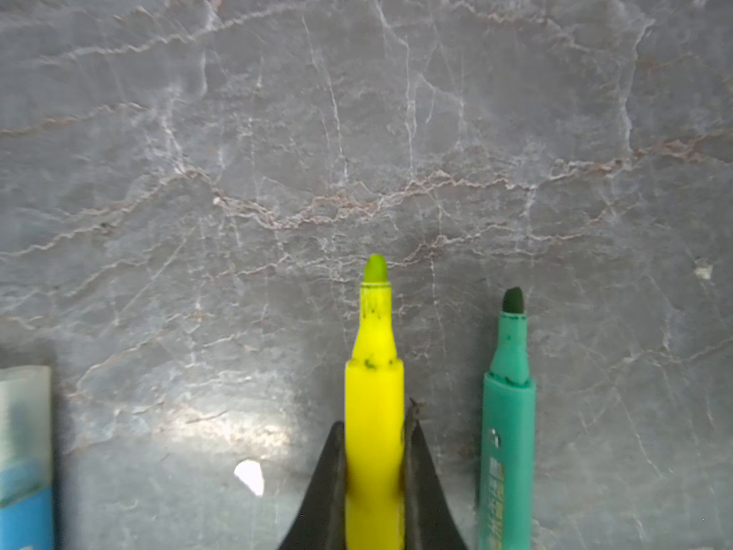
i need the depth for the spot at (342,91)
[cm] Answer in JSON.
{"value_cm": 9.8}
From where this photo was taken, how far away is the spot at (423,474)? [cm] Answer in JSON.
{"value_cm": 7.0}
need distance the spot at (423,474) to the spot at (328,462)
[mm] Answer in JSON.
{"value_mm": 23}
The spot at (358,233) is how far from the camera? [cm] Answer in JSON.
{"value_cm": 10.1}
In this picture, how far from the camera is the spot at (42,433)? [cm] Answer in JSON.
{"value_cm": 10.3}
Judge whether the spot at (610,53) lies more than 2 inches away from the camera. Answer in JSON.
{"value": true}
